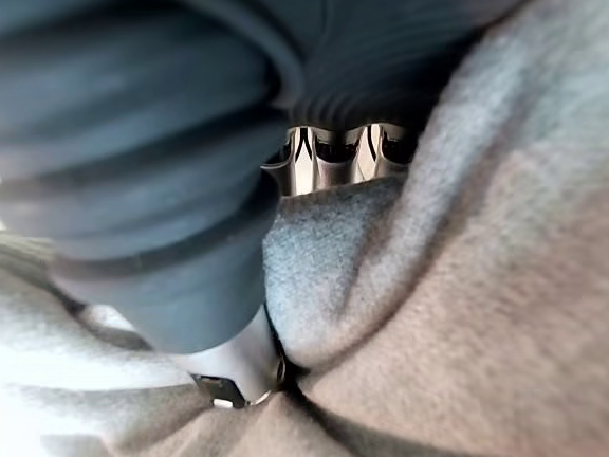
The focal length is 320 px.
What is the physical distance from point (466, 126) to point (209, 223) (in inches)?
2.03

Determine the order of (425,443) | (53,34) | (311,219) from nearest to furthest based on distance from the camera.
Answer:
(53,34) < (425,443) < (311,219)

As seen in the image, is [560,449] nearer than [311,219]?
Yes

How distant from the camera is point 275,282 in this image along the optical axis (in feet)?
0.258

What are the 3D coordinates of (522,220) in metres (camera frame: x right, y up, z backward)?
(0.036, 0.001, -0.053)

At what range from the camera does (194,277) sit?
0.060 metres

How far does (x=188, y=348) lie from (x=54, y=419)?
0.046m

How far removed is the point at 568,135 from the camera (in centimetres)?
5.2

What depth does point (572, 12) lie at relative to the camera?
0.170 ft

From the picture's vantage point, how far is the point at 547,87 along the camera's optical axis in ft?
0.178

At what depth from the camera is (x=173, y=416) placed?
0.089 m

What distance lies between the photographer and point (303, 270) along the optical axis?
0.076 metres

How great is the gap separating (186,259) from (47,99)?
3.0 cm

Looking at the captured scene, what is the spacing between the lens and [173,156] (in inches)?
1.91

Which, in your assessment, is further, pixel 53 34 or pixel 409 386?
pixel 409 386

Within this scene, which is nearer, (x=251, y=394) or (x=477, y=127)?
(x=477, y=127)

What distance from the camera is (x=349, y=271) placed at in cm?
7.4

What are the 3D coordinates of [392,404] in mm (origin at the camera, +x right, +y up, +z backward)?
(18, -36, -62)

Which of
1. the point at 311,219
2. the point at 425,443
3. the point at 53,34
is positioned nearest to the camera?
the point at 53,34

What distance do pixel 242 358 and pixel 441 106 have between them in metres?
0.074

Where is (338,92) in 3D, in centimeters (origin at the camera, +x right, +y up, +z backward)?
(0.9, 3.3, -8.2)

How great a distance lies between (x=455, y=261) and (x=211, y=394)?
0.071 metres

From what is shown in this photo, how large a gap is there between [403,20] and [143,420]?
0.115 meters
